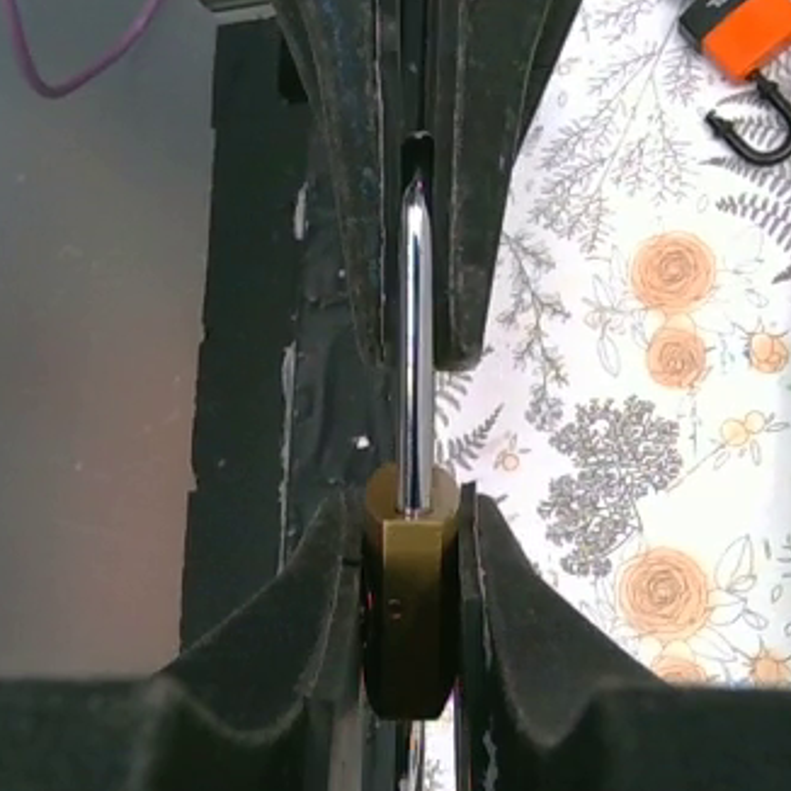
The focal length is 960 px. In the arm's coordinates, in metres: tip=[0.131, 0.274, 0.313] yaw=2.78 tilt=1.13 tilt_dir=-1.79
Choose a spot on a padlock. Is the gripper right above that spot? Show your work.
Padlock: at (746, 18)
Spot straight below the gripper: (612, 588)
Offset right in the picture ≈ 0.073 m
Offset up in the picture ≈ 0.253 m
Picture right, in the arm's axes = (cos(yaw), sin(yaw)) = (cos(2.78), sin(2.78)) = (-0.935, 0.354)
Picture up, in the arm's axes = (-sin(yaw), cos(yaw)) = (-0.354, -0.935)
Move = offset right × picture right + offset up × picture up = 0.073 × (-0.935, 0.354) + 0.253 × (-0.354, -0.935) = (-0.158, -0.211) m
Target = tip + move = (0.131, 0.274) + (-0.158, -0.211) = (-0.027, 0.063) m
Length of the move = √((-0.158)² + (-0.211)²) = 0.264 m
Lined up (within 0.02 m)? 0.264 ≥ 0.02, so no
